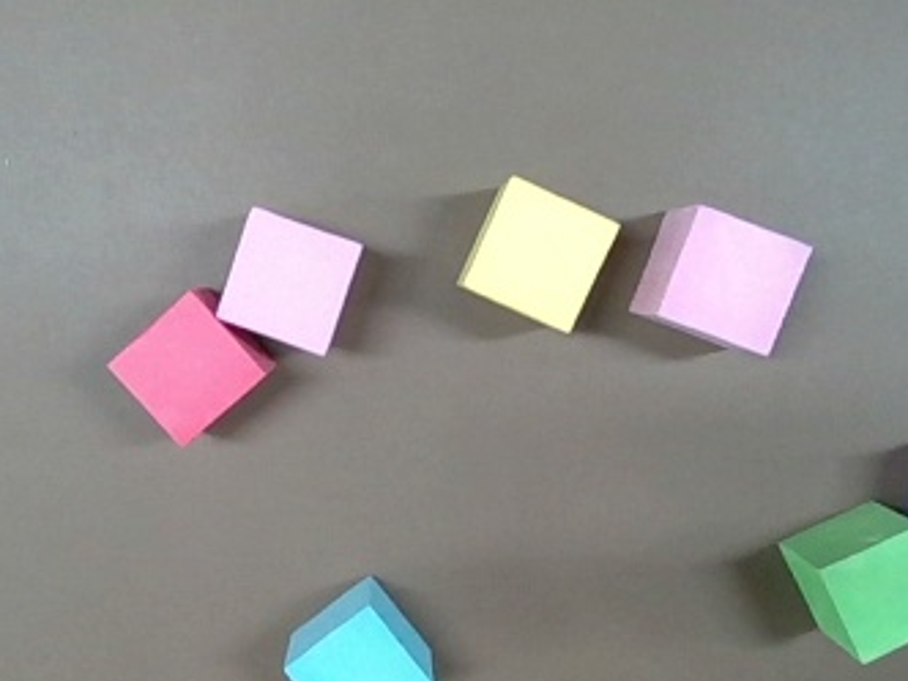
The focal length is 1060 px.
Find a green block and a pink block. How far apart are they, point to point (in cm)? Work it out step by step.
Green block: pixel (871, 575), depth ≈ 56.8 cm
Pink block: pixel (190, 365), depth ≈ 55.7 cm
Offset in the image plane ≈ 38.1 cm
Depth offset = 56.8 - 55.7 = 1.1 cm
Straight-line distance = √(offset in the image plane² + depth offset²) = √(38.1² + 1.1²) = 38.1 cm
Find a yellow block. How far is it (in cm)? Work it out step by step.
Location: (542, 247)
Opposite edges: (483, 229), (595, 280)
Span in pixels = √((595 - 483)² + (280 - 229)²) = 123 px
True span ≈ 6.3 cm
Depth = focal length × true span / span in pixels = 1060 × 6.3 / 123 = 54.3 cm
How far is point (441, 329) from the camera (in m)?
0.610
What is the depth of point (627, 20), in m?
0.578
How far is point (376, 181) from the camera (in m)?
0.596
